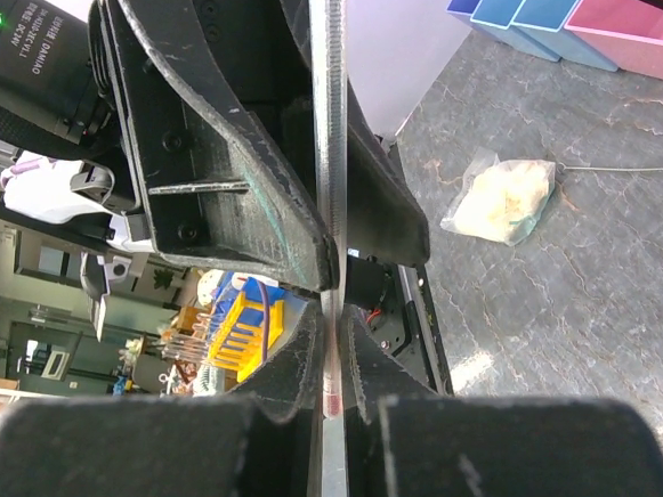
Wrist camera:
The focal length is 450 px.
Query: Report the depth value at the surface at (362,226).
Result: 12.8 cm
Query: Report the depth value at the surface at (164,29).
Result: 11.9 cm
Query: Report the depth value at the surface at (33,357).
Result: 376.1 cm
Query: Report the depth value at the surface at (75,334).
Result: 392.5 cm
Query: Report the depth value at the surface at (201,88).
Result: 11.6 cm
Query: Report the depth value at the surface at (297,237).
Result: 10.4 cm
